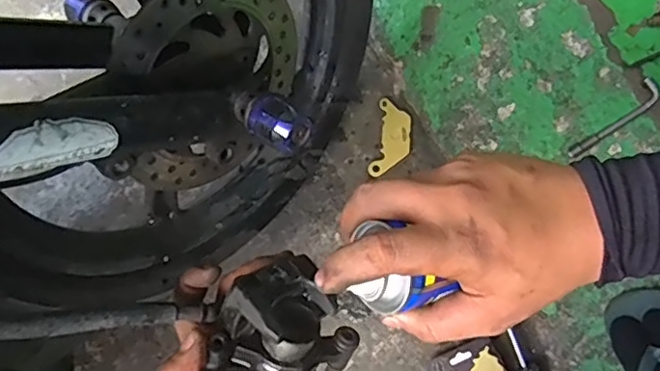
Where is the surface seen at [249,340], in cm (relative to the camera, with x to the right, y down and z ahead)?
(-4.7, 9.3, 36.8)

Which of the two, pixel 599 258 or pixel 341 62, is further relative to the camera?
pixel 341 62

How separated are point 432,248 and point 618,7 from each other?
50.4 cm

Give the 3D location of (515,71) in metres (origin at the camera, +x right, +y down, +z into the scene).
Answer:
(0.214, -0.131, 0.653)

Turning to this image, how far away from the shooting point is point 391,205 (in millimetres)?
303

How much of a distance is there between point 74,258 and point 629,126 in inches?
21.49

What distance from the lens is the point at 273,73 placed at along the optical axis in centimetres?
53.3

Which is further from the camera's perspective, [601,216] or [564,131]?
[564,131]

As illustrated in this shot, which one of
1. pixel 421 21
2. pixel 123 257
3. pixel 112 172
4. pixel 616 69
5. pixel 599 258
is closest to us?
pixel 599 258

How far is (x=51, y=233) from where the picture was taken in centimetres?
48.7

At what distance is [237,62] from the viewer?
0.49 meters

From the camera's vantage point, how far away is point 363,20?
624 millimetres

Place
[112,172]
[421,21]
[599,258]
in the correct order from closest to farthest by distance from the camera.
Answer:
1. [599,258]
2. [112,172]
3. [421,21]

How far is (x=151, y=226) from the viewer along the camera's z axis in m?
0.57

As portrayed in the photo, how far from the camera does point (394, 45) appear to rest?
2.365 ft

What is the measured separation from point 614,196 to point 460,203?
0.278 ft

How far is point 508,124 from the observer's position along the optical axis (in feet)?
2.15

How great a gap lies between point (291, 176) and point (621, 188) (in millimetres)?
414

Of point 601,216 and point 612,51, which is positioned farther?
point 612,51

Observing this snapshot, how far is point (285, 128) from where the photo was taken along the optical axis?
0.43m

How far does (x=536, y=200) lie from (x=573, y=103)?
1.251ft

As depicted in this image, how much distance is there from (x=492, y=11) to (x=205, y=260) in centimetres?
42.2

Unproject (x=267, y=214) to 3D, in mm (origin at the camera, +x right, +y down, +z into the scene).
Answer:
(-65, 30, 655)
